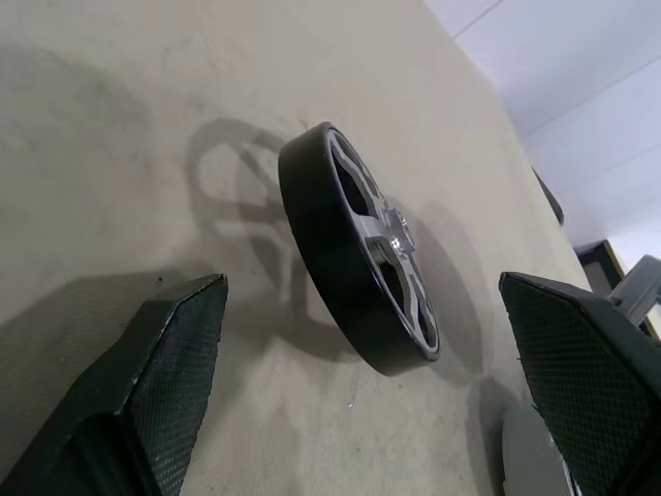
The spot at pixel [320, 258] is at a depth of 0.098 m.
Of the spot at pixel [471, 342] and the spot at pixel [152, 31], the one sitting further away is the spot at pixel [471, 342].
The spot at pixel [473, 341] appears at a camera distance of 0.229 m.
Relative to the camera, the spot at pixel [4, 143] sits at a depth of 0.083 m.
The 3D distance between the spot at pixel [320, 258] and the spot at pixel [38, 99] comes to 0.074 m.
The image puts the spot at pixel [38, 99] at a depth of 0.092 m.
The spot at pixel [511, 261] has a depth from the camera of 0.357 m.
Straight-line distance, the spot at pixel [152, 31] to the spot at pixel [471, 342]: 0.205 m.
